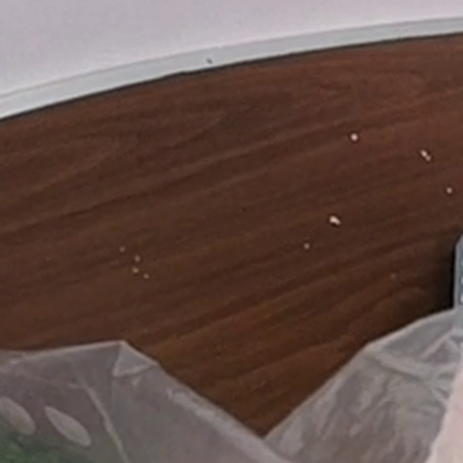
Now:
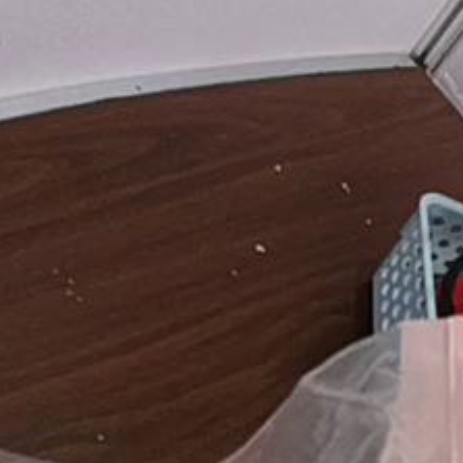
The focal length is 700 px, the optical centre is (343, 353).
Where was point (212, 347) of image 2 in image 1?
[281, 323]
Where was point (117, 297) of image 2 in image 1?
[183, 274]
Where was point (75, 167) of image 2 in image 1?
[142, 143]
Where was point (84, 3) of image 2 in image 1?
out of view
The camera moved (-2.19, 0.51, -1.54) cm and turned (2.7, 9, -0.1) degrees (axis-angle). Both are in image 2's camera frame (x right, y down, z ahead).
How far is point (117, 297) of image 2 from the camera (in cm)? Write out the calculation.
In image 1: (183, 274)
Lens distortion: too large to triangulate
Depth by eye ≈ 40.5 cm
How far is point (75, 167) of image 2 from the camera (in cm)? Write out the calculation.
In image 1: (142, 143)
Lens distortion: too large to triangulate
Depth by eye ≈ 43.6 cm
